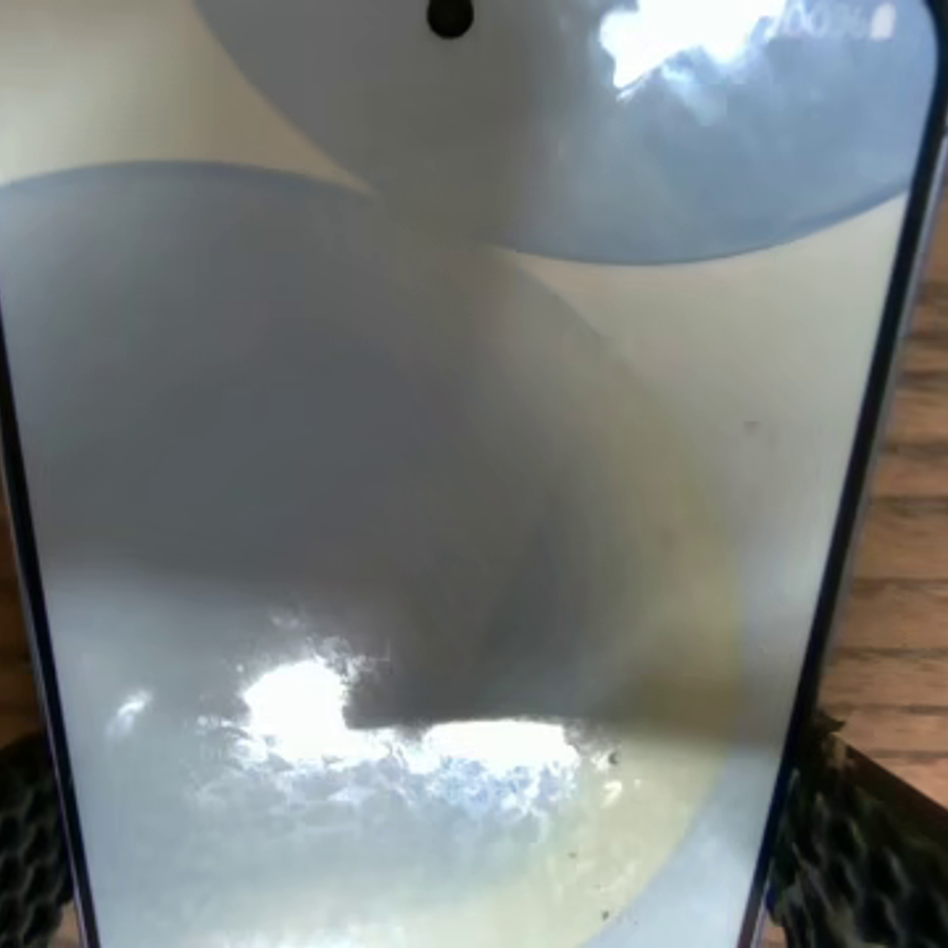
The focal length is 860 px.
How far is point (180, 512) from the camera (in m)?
0.074
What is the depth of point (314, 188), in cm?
6.4
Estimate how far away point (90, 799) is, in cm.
8.6
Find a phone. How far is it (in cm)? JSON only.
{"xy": [446, 264], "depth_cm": 6.6}
